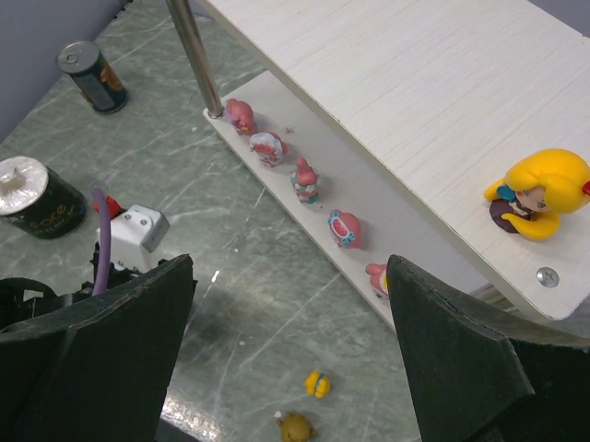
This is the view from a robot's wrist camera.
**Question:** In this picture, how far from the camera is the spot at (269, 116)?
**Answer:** Approx. 60.4 cm

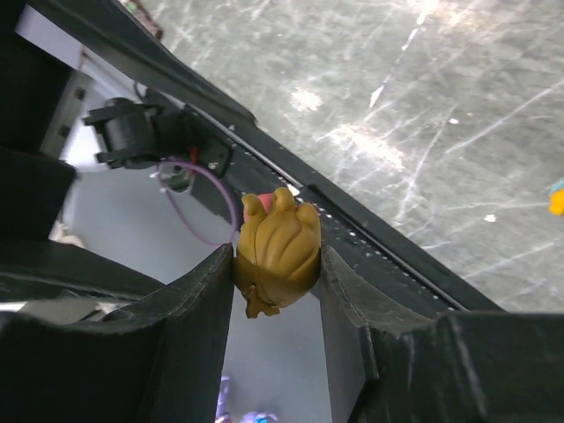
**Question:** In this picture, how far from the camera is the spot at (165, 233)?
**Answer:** Approx. 64.2 cm

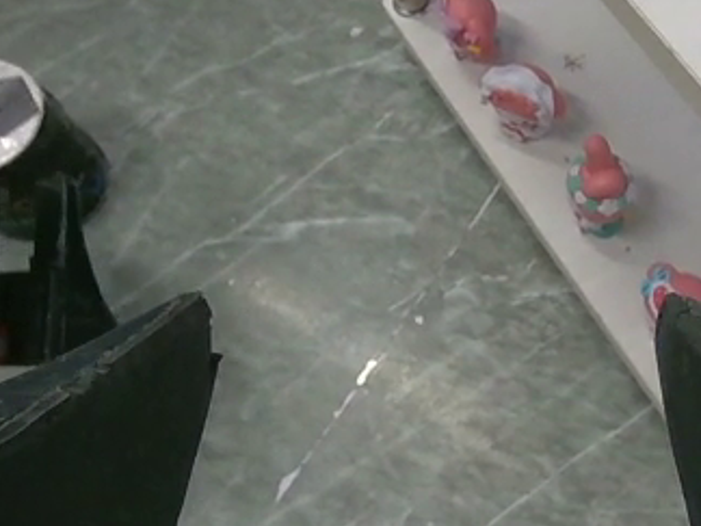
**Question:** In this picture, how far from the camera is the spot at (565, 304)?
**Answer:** Approx. 58.7 cm

